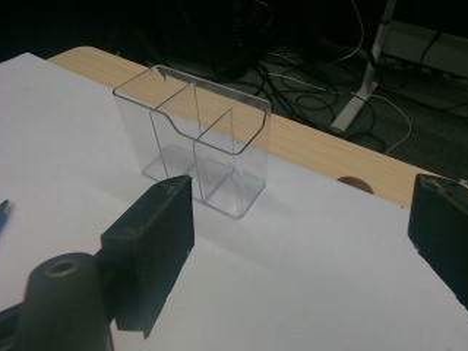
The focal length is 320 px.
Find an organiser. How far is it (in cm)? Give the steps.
Location: (196, 123)
Edges: (122, 116), (266, 164)
Size in pixels = sqrt((266 - 122)^2 + (164 - 116)^2) = 152 px
Real size: about 13.7 cm
Distance = focal length * real size / size in pixels = 320 * 13.7 / 152 = 28.8 cm
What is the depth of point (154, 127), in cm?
27.4
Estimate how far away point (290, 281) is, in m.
0.269
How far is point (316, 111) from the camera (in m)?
1.550
